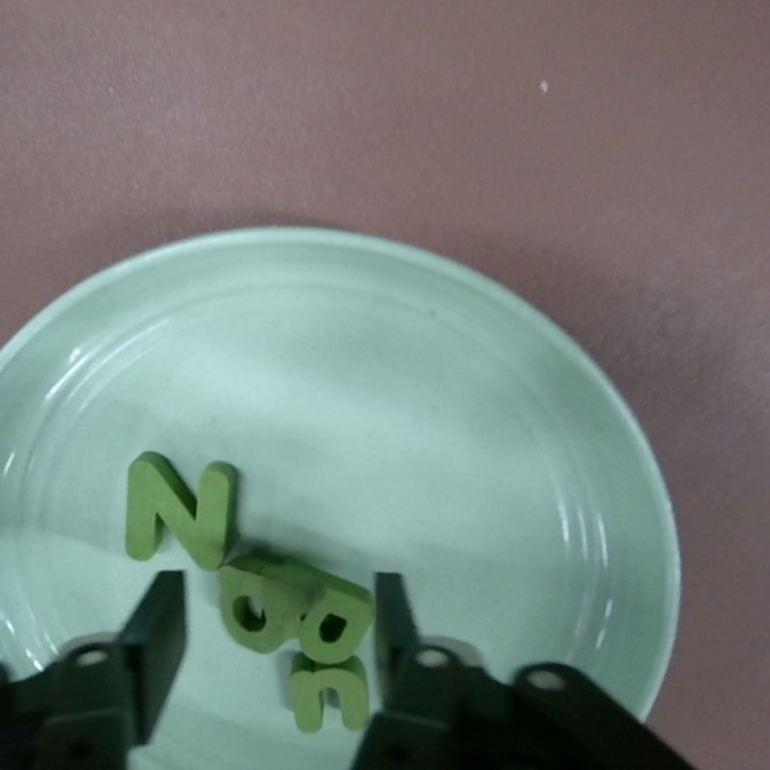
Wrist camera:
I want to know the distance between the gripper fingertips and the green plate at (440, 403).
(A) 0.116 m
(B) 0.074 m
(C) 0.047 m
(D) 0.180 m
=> (B)
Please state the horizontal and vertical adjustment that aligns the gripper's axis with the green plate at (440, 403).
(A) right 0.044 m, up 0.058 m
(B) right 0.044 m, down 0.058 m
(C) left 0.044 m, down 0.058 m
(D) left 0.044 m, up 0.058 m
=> (A)
